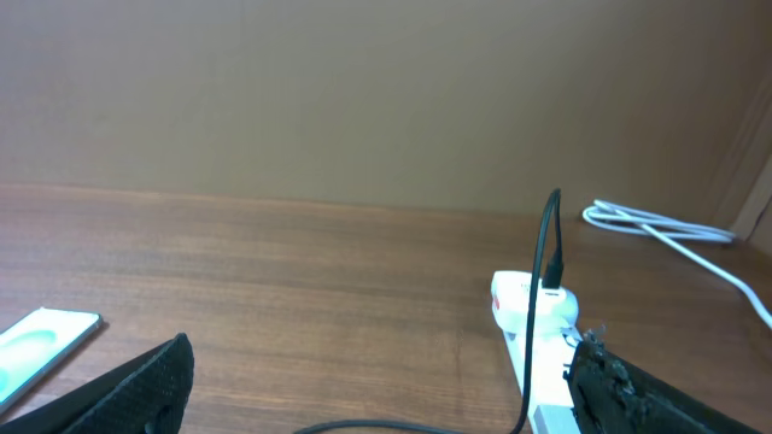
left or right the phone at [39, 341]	Left.
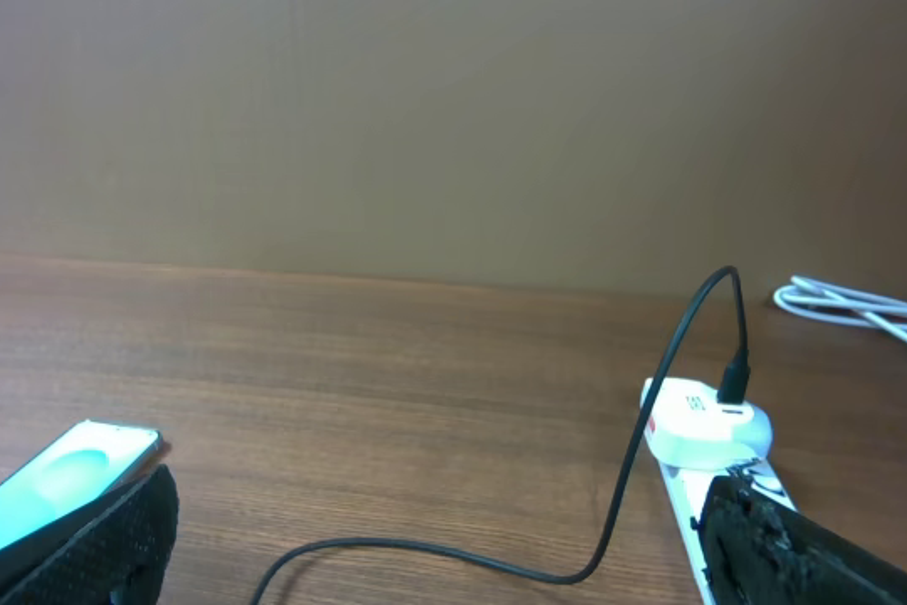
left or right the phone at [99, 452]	Left.
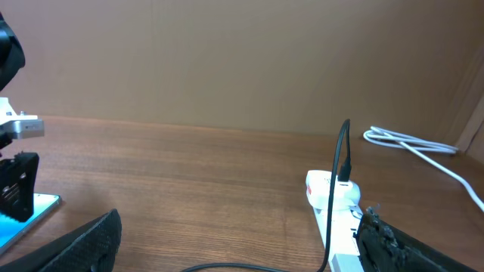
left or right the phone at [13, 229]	Left.
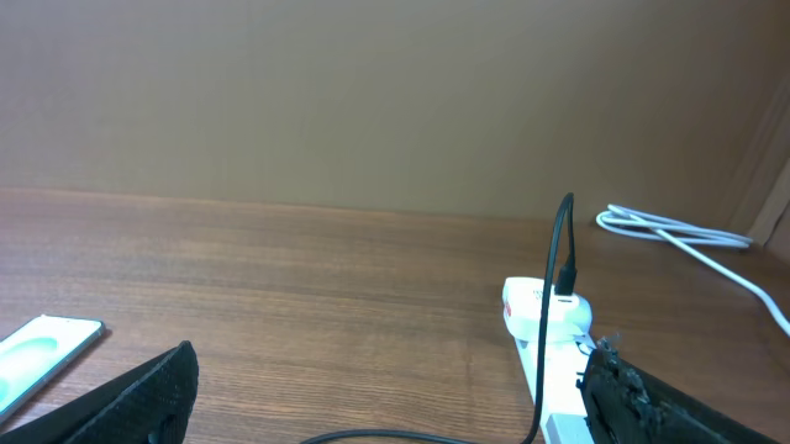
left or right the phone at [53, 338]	Left.
